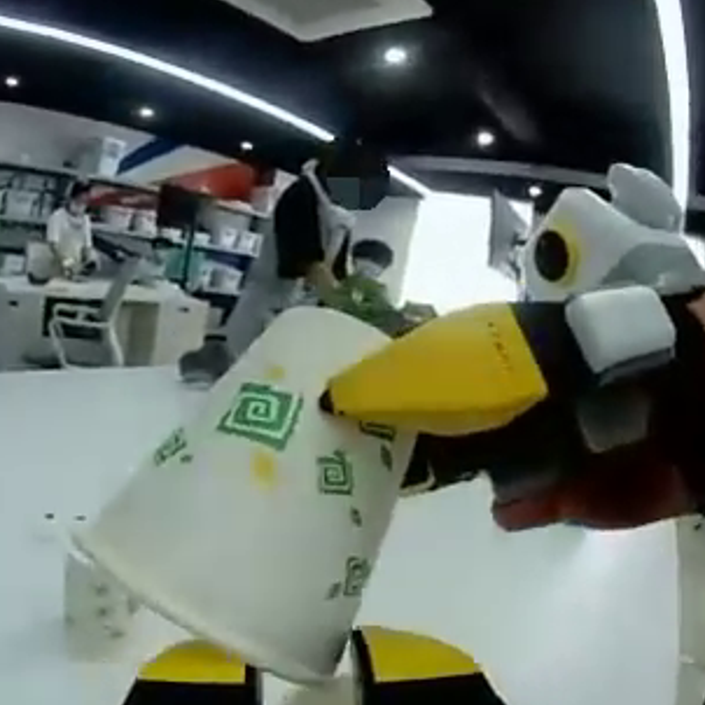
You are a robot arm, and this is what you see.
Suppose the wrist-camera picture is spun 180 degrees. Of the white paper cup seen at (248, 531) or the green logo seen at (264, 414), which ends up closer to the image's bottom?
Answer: The green logo
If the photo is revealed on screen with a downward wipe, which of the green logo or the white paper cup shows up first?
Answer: The green logo
